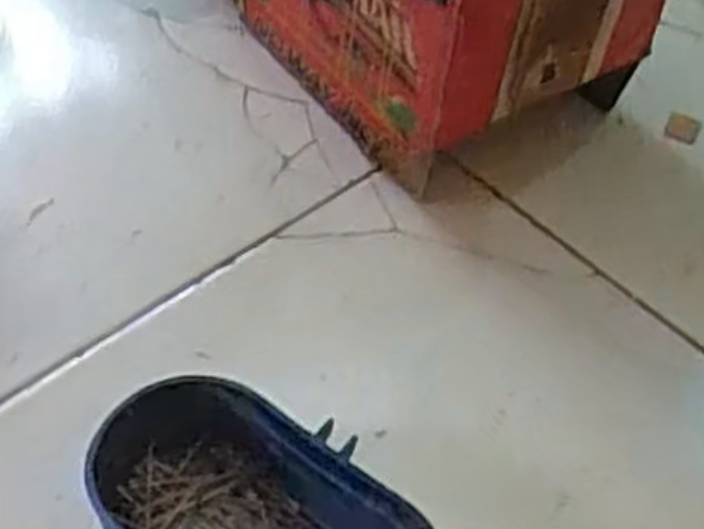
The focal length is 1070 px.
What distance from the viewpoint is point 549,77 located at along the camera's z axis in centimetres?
59.5

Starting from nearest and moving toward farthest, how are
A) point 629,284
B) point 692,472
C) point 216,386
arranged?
point 216,386 < point 692,472 < point 629,284

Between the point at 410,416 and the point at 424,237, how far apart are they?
11.2 centimetres

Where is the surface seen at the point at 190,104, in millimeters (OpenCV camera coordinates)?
(-99, -98, 646)

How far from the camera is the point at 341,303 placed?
21.44 inches

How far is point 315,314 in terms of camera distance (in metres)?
0.54

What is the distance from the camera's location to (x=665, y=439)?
1.693 feet

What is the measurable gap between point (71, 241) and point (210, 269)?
80mm

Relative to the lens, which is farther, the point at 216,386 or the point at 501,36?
the point at 501,36

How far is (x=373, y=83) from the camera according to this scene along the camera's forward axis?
0.59 m

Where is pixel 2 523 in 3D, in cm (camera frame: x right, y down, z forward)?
(-14.9, 11.0, 45.9)

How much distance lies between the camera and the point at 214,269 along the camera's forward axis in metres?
0.56

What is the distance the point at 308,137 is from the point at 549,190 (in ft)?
0.46

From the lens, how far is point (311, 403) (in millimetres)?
504

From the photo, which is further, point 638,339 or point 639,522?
point 638,339

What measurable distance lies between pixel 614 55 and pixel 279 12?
20.0 cm

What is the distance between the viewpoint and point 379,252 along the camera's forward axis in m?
0.57

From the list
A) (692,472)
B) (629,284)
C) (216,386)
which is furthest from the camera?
(629,284)

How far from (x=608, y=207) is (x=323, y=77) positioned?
0.18 meters

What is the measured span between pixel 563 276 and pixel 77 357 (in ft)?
0.83

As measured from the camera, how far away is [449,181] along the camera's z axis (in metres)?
0.60

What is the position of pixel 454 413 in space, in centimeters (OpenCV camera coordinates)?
(4.8, 7.0, 51.5)

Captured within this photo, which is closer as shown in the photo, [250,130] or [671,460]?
[671,460]
